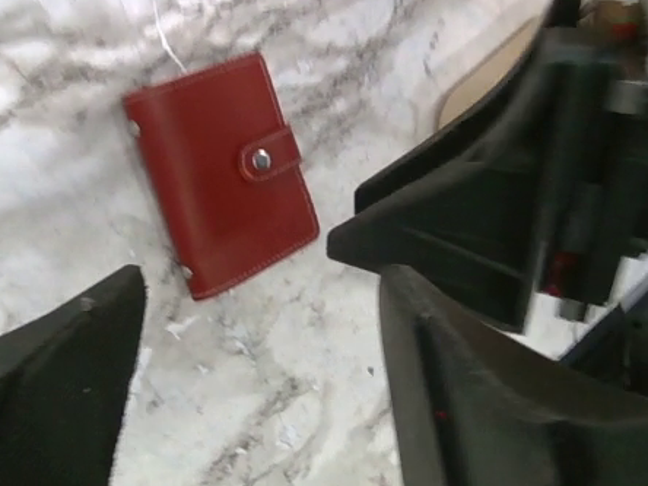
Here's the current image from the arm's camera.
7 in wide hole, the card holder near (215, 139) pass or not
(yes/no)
yes
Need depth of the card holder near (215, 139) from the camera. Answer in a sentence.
The camera sees the card holder near (215, 139) at a depth of 12.0 in.
